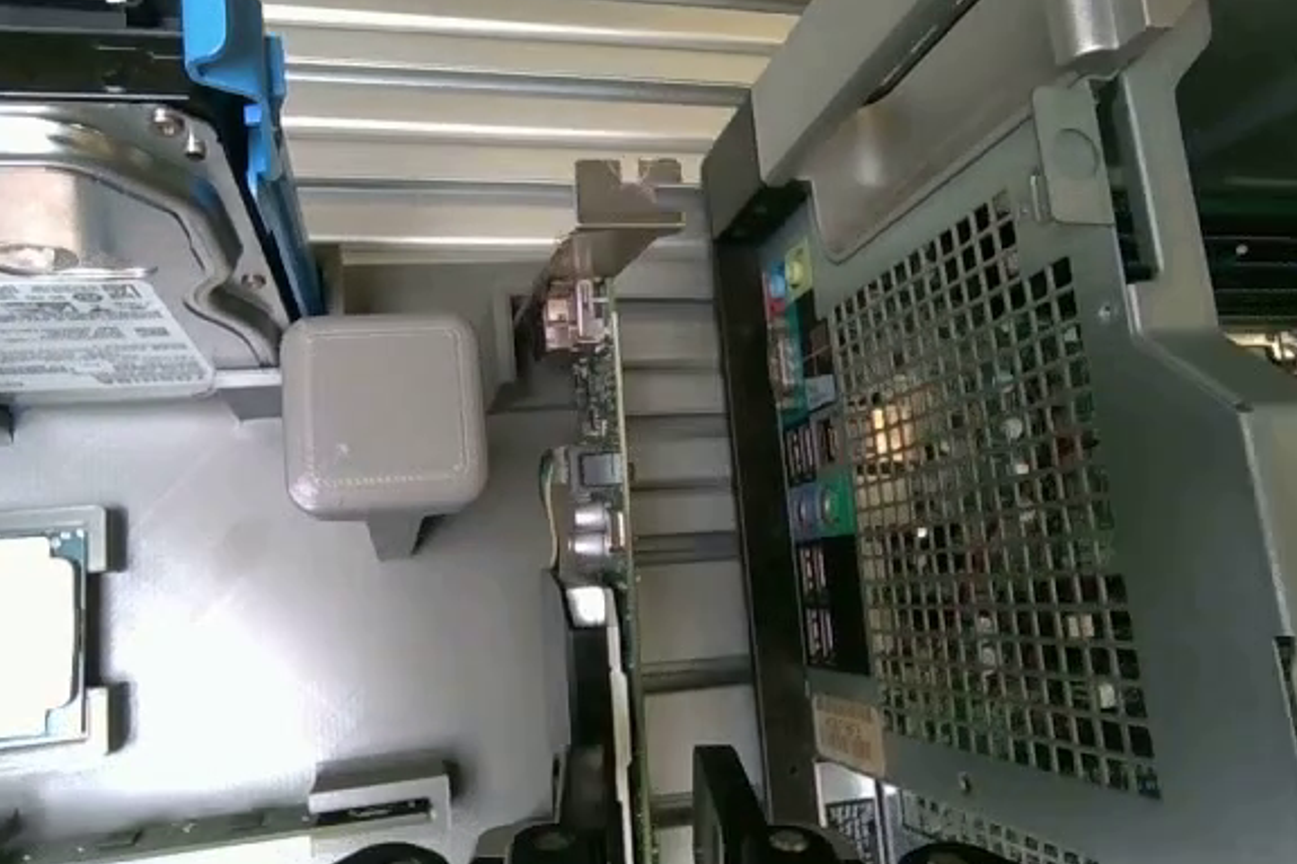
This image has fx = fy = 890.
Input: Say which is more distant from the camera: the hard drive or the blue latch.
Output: The hard drive
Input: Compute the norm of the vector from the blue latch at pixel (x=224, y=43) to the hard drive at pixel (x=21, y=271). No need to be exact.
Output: About 7 cm
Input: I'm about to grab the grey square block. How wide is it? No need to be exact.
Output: About 3 cm
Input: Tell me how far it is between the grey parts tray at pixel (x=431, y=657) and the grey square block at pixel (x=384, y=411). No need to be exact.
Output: About 15 cm
